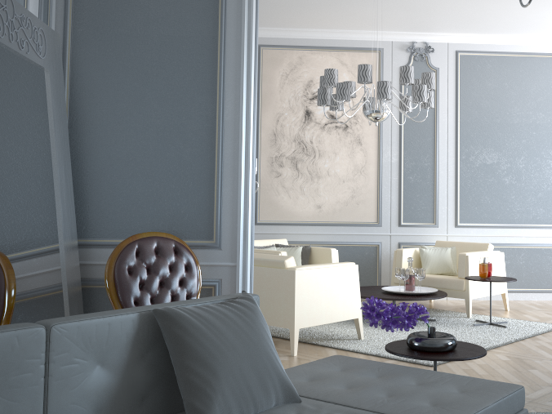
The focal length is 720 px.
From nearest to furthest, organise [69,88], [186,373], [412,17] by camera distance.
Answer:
[186,373] < [69,88] < [412,17]

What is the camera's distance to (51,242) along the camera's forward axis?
3274 millimetres

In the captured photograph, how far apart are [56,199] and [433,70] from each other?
497 cm

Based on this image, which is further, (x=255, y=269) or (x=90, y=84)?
(x=255, y=269)

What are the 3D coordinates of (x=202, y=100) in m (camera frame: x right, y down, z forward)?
(-0.38, -0.55, 3.72)

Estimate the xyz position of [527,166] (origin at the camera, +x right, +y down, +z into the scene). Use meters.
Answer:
(2.62, -0.41, 7.38)

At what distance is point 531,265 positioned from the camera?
739 cm

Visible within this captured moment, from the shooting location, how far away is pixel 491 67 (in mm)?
7372

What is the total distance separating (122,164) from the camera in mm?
3720

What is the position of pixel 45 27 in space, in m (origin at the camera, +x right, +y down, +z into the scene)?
(-1.06, -0.83, 3.37)

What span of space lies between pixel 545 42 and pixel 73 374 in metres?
6.75

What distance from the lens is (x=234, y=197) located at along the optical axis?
3.73m

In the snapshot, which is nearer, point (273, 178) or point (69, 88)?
point (69, 88)

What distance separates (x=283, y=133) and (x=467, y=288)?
243cm

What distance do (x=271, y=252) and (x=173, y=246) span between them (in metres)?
2.80

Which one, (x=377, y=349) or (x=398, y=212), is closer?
(x=377, y=349)

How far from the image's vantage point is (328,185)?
737 centimetres

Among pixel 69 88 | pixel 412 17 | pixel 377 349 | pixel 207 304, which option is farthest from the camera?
pixel 412 17

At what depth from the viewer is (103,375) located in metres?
1.99

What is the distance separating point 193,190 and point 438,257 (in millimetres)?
3661

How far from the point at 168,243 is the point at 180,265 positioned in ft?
0.39

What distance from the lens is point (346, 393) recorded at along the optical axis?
2387 mm

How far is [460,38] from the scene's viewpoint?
735 cm
